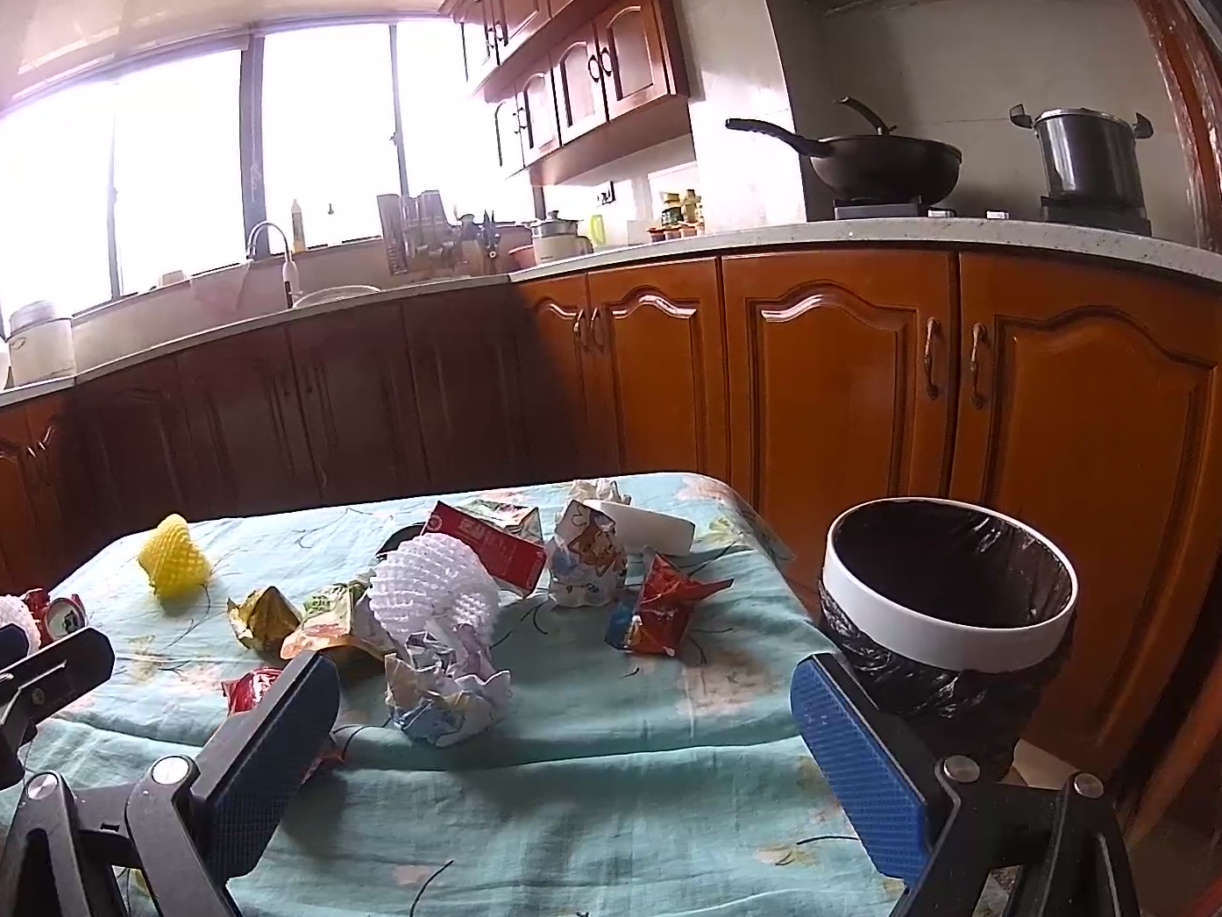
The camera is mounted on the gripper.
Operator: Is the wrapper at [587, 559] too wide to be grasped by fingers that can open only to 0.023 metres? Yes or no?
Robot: yes
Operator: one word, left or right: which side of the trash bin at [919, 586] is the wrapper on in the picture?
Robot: left
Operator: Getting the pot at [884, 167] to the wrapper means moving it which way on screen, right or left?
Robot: left
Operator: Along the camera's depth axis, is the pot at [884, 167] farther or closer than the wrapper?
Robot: farther
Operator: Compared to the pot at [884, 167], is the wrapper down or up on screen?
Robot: down
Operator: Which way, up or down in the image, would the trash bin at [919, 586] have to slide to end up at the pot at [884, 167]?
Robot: up
